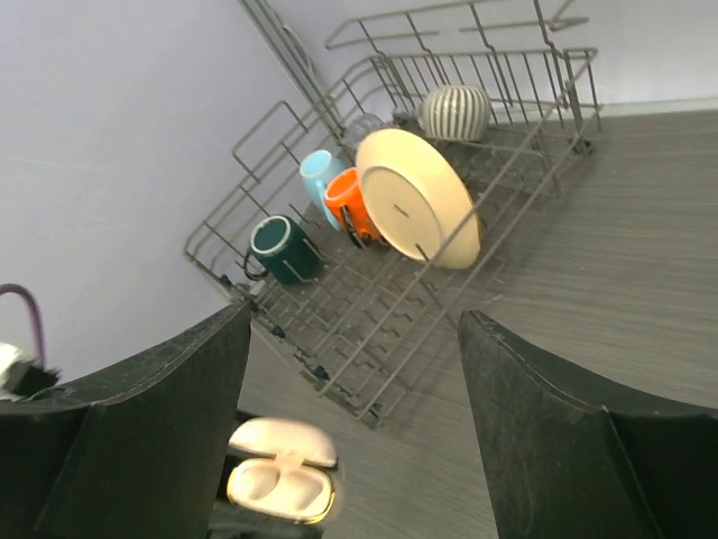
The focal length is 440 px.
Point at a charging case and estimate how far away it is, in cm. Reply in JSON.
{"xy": [285, 482], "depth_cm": 19.9}
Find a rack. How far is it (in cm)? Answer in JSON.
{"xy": [370, 302], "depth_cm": 63.7}
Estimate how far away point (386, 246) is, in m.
0.682
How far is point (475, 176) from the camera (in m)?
0.679
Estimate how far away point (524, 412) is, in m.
0.091
